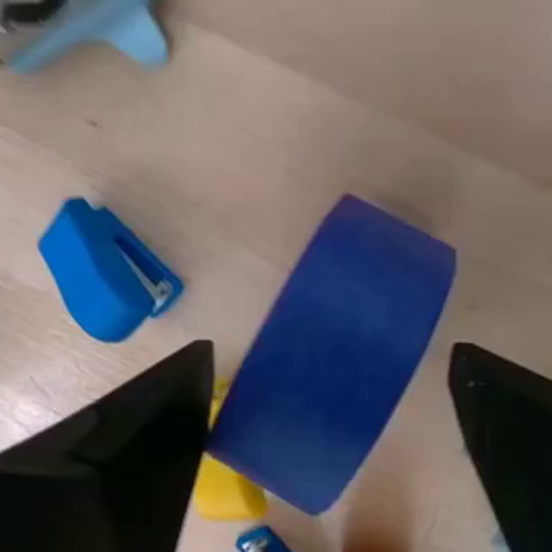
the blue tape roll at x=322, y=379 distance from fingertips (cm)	2.1
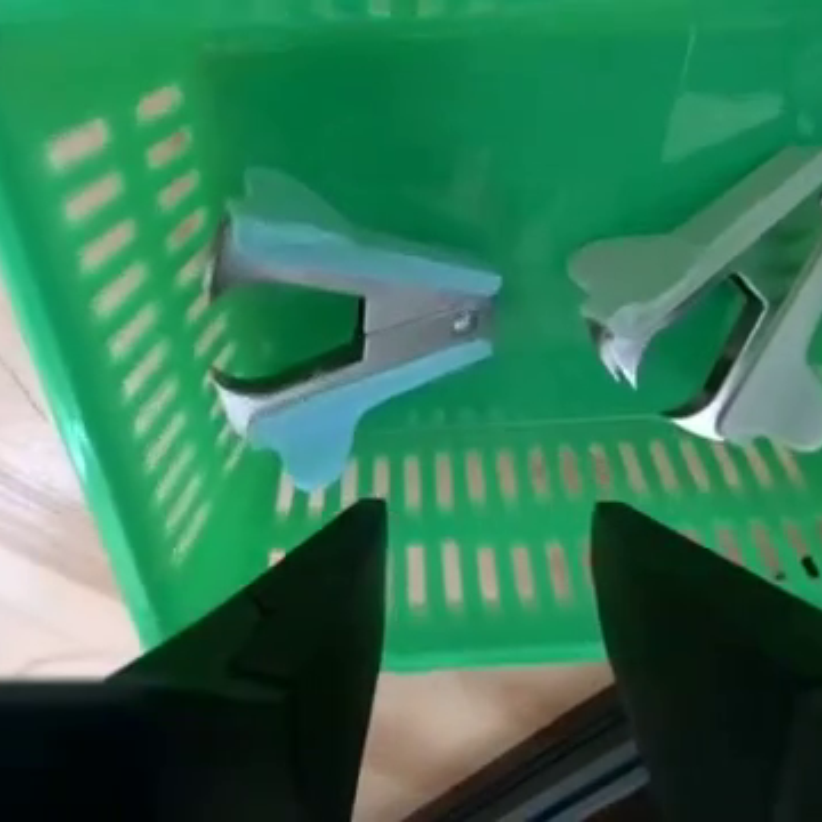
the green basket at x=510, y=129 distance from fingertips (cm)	7.4
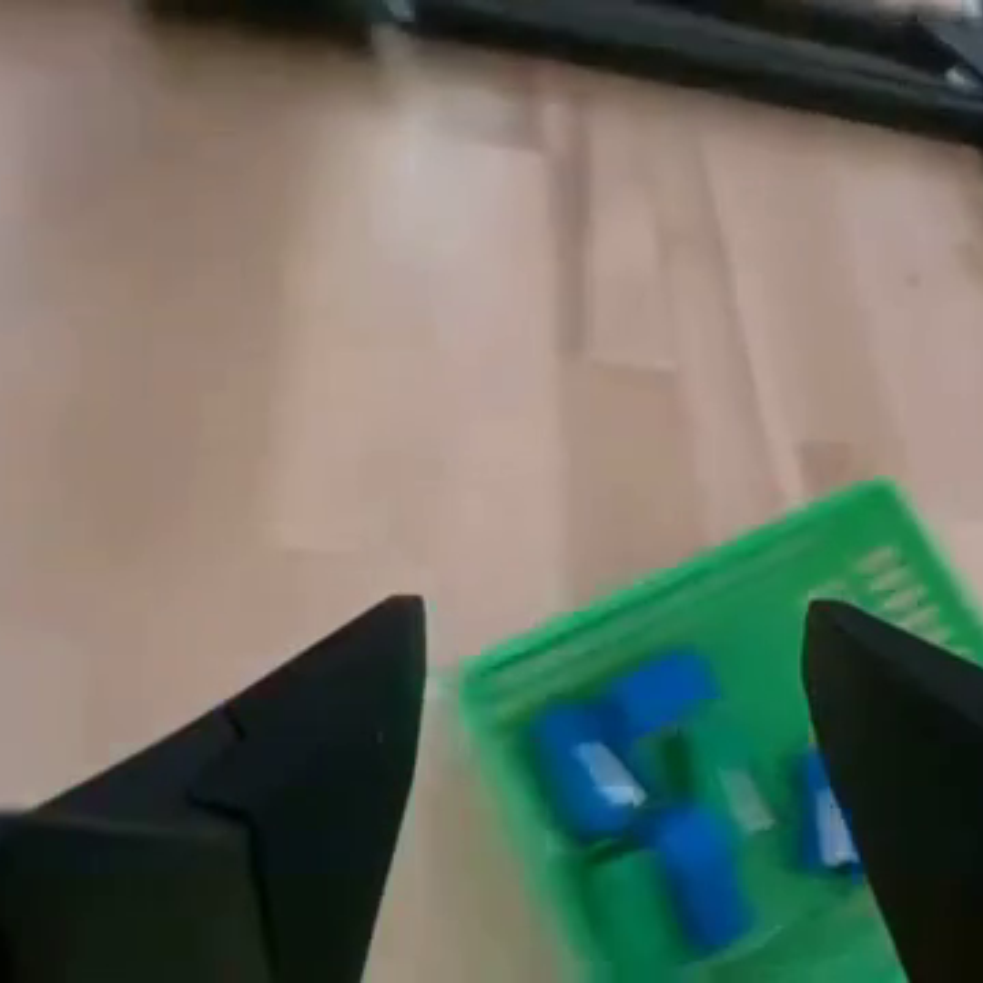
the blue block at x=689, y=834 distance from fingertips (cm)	14.8
